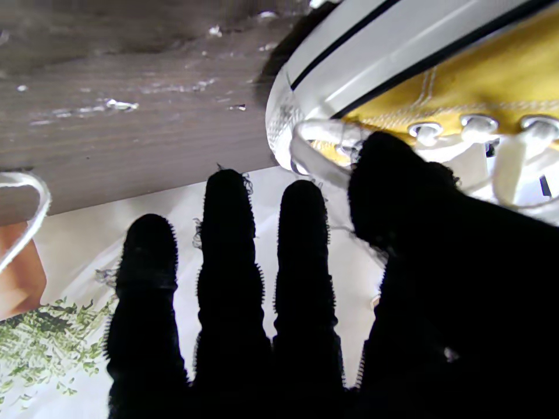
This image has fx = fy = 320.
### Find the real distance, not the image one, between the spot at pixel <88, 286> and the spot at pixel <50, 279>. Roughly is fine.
44 mm or so.

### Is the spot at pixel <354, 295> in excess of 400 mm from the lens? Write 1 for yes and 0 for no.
1

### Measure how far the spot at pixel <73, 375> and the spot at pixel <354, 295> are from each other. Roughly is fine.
Around 531 mm, point to point.

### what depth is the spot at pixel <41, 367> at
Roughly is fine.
Maybe 369 mm.

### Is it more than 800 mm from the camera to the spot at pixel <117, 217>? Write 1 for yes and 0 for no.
0

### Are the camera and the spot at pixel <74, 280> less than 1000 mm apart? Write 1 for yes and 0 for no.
1

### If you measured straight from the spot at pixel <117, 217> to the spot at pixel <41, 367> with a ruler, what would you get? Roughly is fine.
My estimate is 202 mm.

